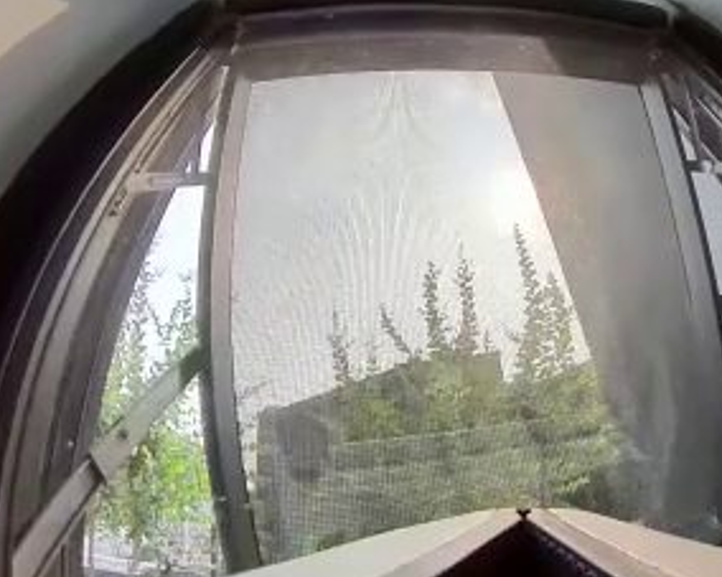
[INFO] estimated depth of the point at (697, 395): 38.5 centimeters
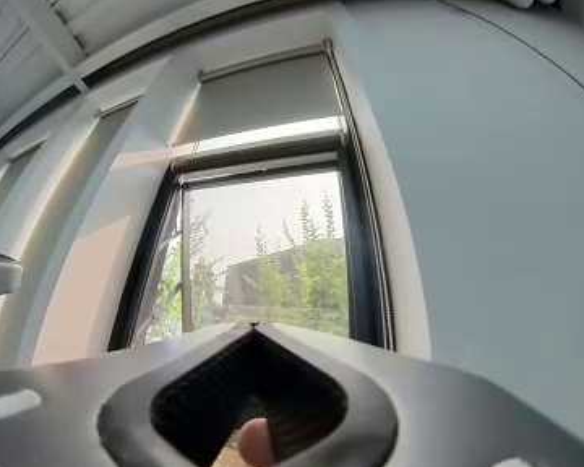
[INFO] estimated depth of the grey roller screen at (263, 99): 96.9 centimeters
